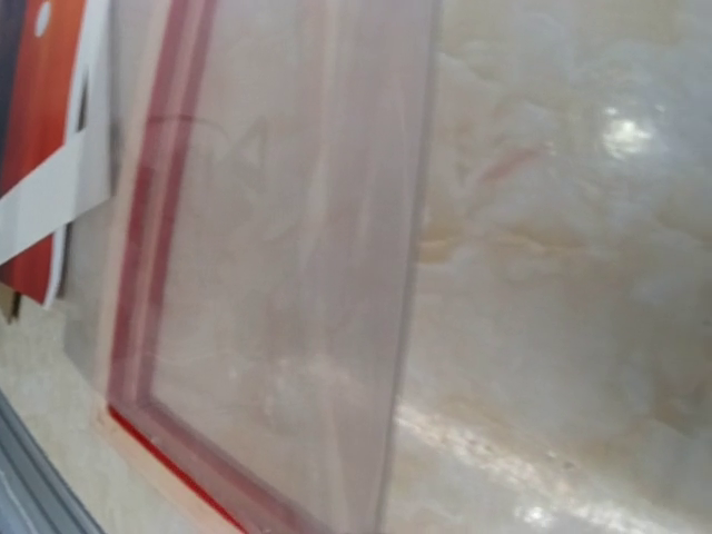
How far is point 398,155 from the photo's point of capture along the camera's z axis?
17.3cm

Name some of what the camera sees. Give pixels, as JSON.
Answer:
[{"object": "clear pane", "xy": [277, 279]}]

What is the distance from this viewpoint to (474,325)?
0.156m

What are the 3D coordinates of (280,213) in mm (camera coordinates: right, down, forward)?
(-25, -20, 205)

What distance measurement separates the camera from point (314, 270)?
0.639 feet

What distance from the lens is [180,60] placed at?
0.250 metres

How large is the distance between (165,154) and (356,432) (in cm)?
15.7

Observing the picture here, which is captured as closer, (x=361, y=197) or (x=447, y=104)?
(x=447, y=104)

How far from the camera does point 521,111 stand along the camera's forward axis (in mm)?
147

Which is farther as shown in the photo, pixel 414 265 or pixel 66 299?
pixel 66 299

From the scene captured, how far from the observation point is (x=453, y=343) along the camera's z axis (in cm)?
16.0

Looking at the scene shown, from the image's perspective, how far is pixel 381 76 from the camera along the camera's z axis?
0.582 ft

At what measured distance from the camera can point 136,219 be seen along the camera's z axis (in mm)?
265

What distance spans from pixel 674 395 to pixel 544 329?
3.7 centimetres

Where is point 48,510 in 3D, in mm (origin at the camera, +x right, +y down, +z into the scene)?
(-214, 172, 356)

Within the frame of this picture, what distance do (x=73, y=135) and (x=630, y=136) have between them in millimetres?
299

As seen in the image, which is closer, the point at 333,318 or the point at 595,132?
the point at 595,132

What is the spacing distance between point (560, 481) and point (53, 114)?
1.153ft
